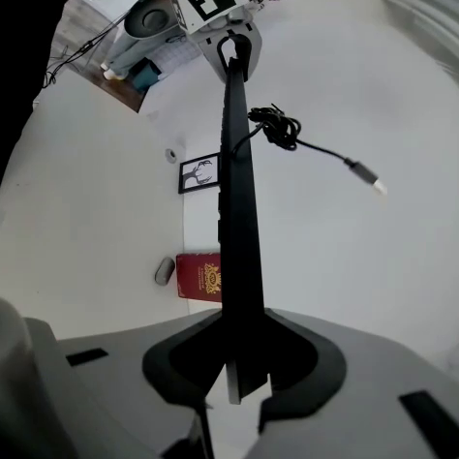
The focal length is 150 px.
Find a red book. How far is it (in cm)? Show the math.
Location: (199, 281)
Edge pixels: (198, 254), (199, 300)
Apparent size = √((199 − 198)² + (300 − 254)²) = 46 px
True size ≈ 17.0 cm
Distance = focal length × true size / apparent size = 150 × 17.0 / 46 = 55.4 cm
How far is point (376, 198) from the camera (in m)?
0.37
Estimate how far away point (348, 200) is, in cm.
40.3
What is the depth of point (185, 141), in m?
0.63
